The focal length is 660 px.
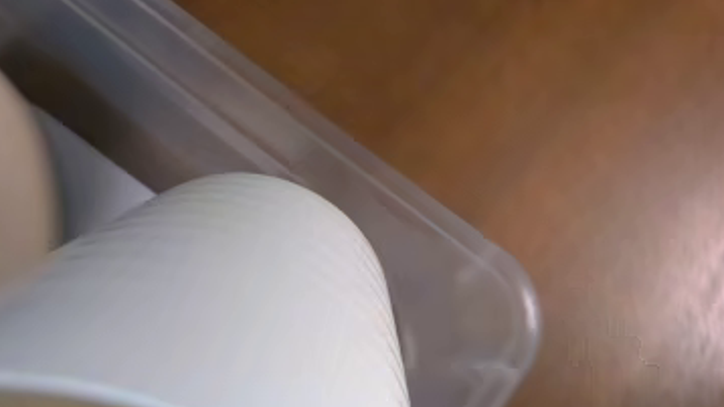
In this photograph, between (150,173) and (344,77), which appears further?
(344,77)

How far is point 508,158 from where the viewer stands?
0.373 metres

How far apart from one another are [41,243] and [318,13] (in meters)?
0.200

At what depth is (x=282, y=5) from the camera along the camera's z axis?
38.9cm

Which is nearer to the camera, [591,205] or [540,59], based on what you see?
[591,205]

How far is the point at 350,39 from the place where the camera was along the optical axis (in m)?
0.387

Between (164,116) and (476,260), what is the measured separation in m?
0.184

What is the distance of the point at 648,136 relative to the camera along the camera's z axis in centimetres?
38.5

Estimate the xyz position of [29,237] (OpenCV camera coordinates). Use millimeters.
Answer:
(-137, 14, 284)

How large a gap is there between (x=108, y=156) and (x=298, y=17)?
0.430 ft

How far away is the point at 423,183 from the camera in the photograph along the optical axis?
1.198 feet

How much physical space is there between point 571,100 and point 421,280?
0.145m

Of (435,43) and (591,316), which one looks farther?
(435,43)

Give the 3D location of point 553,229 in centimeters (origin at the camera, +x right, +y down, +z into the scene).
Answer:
(10.8, 1.5, 36.3)

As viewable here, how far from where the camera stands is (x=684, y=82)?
398 mm

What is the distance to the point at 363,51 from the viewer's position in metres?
0.385

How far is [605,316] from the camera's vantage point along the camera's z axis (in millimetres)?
351

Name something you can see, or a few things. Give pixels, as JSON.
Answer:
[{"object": "pale cup", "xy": [176, 337]}]
